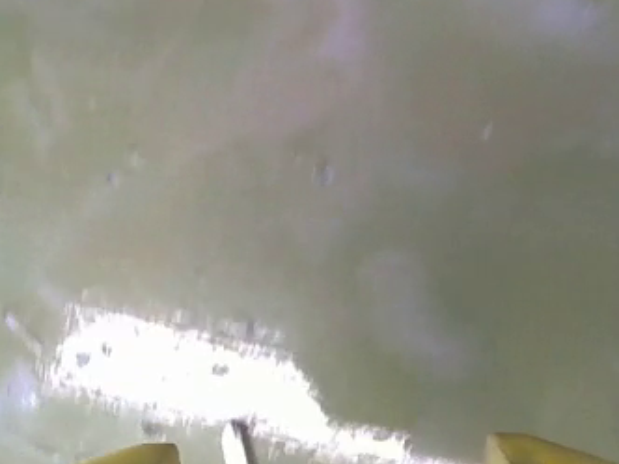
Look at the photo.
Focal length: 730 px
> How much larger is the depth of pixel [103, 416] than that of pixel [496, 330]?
2.5 centimetres
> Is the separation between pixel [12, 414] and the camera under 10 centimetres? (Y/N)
N
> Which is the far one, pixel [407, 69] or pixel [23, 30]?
pixel [23, 30]
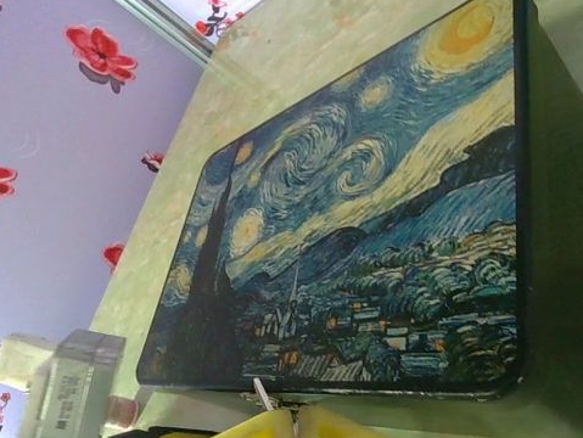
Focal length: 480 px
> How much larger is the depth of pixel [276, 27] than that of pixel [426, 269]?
48.0 centimetres
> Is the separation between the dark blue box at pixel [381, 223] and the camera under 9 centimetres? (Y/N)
N
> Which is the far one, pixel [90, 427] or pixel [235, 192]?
pixel [235, 192]
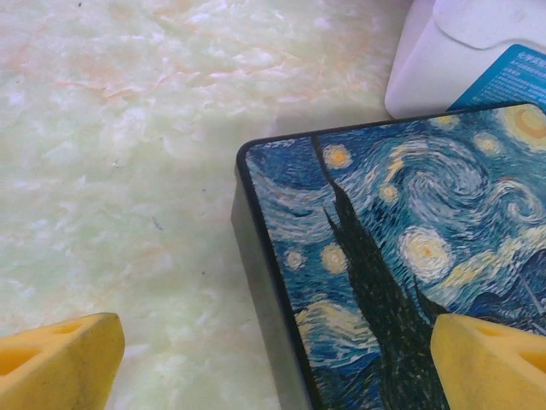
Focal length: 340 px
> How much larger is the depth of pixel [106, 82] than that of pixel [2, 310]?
8.7 centimetres
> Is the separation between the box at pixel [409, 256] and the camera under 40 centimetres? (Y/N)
Y
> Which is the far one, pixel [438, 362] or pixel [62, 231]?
pixel [62, 231]
